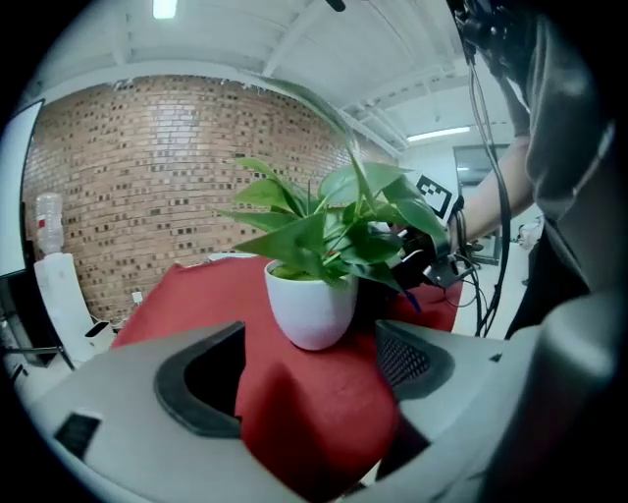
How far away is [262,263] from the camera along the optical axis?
511mm

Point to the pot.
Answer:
[310,309]

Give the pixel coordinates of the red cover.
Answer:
[324, 393]
